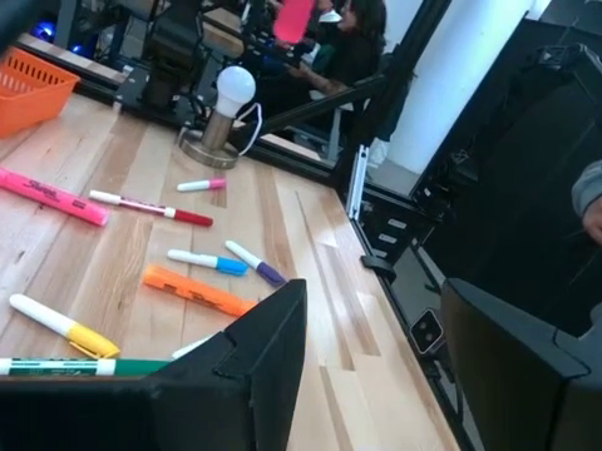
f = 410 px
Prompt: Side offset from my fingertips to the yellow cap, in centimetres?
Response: 19.5 centimeters to the left.

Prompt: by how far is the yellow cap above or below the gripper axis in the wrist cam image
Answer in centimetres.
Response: 12.3 centimeters down.

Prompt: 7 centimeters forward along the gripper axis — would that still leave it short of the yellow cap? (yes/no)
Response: Yes.

